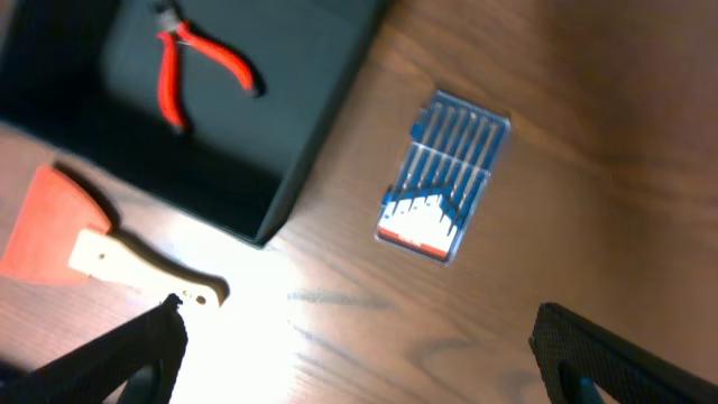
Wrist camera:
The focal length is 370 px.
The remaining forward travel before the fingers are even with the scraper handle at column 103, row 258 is 7.5 in.
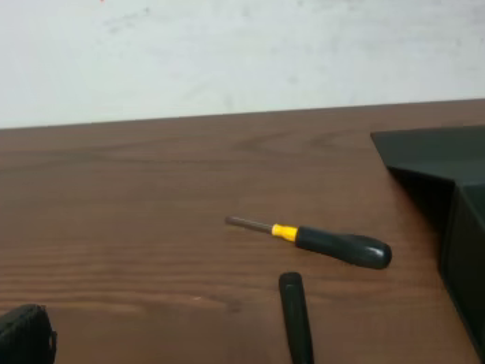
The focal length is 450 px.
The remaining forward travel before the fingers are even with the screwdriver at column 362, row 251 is 8.4 in.
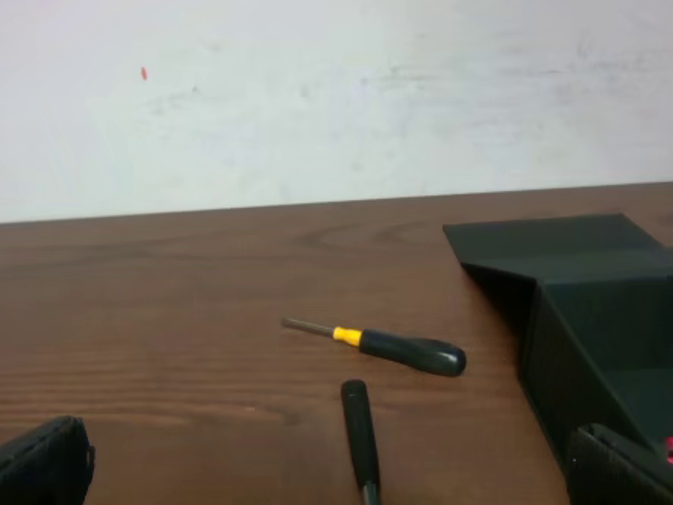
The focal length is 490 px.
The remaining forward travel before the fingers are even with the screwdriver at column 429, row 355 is 8.4 in.
